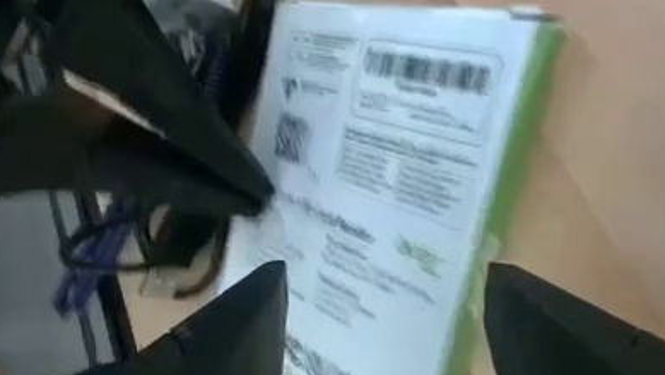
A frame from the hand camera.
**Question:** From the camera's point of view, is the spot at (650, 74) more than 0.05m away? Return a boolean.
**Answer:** true

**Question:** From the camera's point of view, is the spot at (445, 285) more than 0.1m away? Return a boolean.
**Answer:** true

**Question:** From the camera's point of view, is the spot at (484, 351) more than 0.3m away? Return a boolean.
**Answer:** false

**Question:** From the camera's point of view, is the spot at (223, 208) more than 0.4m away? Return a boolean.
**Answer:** false

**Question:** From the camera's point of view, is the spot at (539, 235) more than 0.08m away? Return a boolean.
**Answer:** true

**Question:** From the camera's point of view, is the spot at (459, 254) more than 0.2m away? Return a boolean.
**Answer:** false

